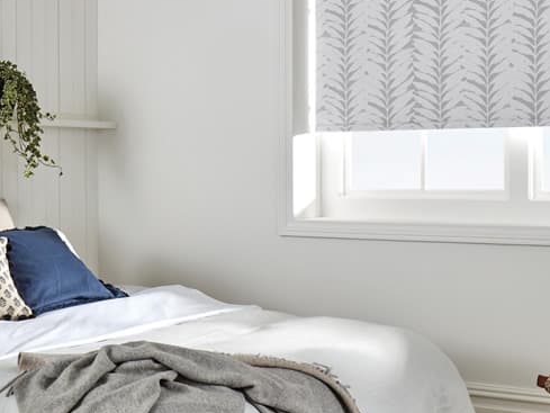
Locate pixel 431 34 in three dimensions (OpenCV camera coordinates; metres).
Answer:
(0.65, -0.71, 3.99)

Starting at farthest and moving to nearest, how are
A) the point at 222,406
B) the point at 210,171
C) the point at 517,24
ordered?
the point at 210,171
the point at 517,24
the point at 222,406

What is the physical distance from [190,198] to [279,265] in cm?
60

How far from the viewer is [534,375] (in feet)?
12.3

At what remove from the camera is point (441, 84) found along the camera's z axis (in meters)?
3.97

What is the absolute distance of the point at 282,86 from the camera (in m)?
4.30

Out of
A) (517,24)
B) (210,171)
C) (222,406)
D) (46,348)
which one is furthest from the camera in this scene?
(210,171)

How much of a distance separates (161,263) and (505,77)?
1.95 meters

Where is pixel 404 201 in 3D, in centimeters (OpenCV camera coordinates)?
(57, -2, 423)

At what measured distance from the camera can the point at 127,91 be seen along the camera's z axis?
4890 millimetres

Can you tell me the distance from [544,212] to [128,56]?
2.23 m

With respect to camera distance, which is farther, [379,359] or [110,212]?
[110,212]

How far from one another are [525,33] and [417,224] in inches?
34.2

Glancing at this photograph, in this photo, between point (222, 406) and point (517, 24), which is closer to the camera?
point (222, 406)

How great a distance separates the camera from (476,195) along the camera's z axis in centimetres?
405

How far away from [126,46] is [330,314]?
5.80ft

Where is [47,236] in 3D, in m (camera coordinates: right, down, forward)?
(-0.91, 0.12, 3.81)

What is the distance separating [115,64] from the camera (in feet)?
16.2

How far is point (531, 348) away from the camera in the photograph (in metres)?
3.74

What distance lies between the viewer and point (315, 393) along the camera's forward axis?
2538 millimetres

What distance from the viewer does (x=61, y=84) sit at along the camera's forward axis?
15.8ft

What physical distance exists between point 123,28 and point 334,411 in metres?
2.93

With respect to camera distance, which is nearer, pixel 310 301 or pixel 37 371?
pixel 37 371
